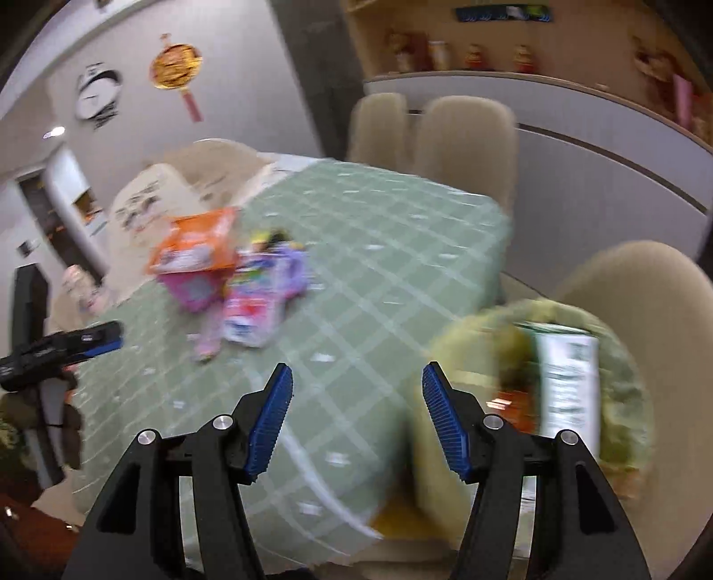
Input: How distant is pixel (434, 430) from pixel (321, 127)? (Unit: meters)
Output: Roughly 2.221 m in a straight line.
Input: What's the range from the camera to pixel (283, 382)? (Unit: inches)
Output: About 4.1 in from the camera.
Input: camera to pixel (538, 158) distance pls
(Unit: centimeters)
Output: About 74.2 cm from the camera.
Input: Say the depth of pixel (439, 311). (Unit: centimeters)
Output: 28.1 cm, roughly.
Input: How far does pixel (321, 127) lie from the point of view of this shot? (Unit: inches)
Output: Looks like 71.9 in.
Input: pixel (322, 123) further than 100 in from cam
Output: no
